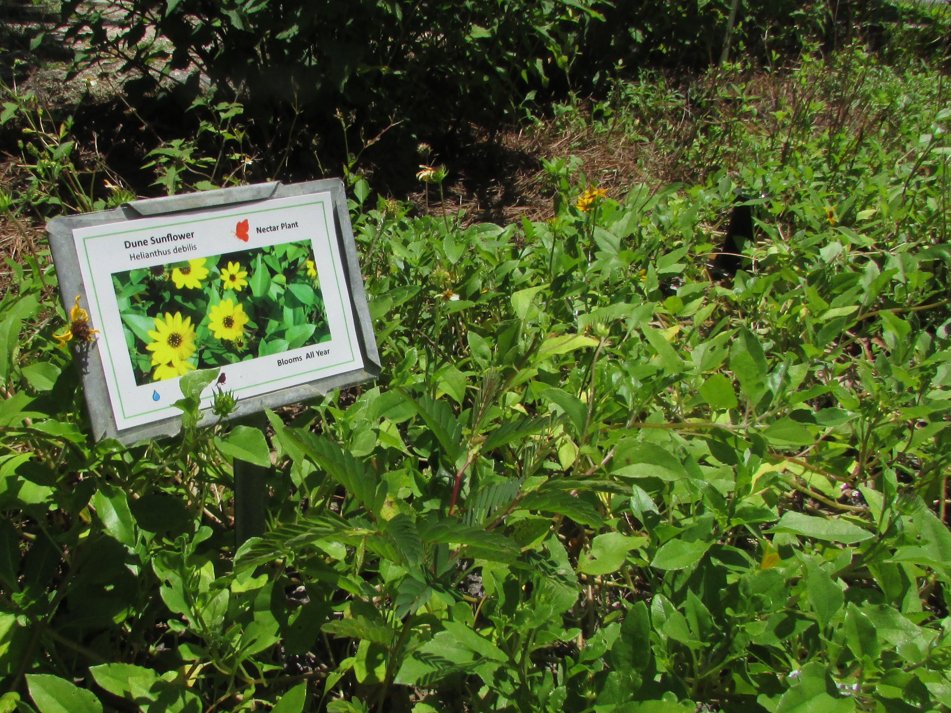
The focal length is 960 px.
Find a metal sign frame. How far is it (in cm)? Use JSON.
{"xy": [191, 214], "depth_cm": 66.0}
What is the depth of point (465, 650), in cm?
55.6
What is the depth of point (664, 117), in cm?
195.3
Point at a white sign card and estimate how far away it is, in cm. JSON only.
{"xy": [217, 303], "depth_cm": 66.3}
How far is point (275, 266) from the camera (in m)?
0.690
